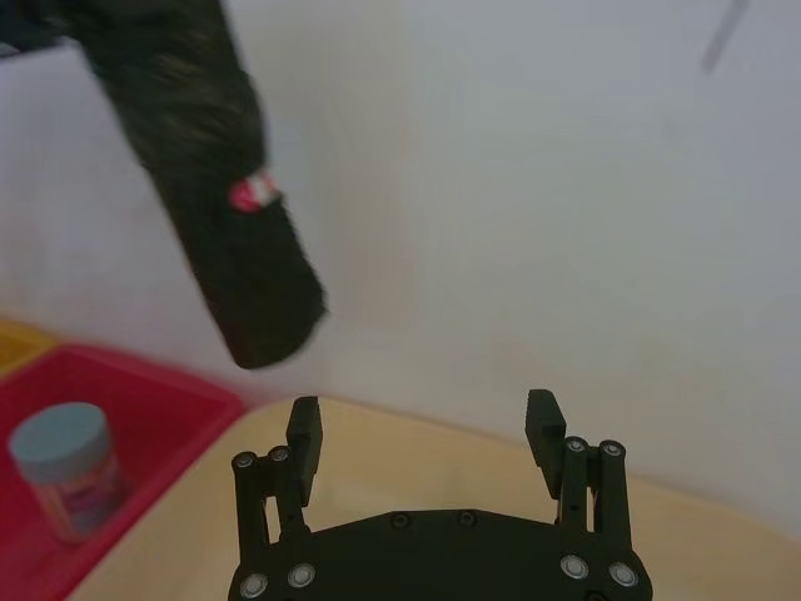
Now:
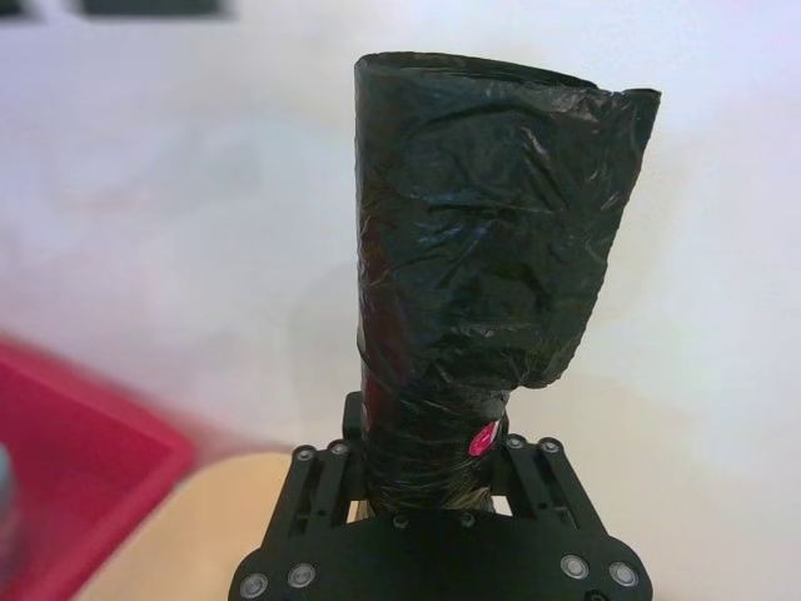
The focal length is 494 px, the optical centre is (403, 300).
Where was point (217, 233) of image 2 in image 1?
hidden
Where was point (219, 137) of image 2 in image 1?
hidden
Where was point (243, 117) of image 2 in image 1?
hidden
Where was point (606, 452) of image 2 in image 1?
[577, 352]
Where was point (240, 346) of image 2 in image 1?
hidden
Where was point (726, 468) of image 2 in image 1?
[676, 345]
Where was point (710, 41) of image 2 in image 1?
out of view
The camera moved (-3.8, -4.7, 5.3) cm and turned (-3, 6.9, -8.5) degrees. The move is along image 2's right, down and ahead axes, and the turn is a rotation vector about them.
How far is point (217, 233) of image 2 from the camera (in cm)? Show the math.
Same point in image 1: hidden, so can't triangulate
Estimated depth ≈ 25.2 cm
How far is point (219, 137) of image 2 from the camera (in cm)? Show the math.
Same point in image 1: hidden, so can't triangulate
Estimated depth ≈ 22.8 cm
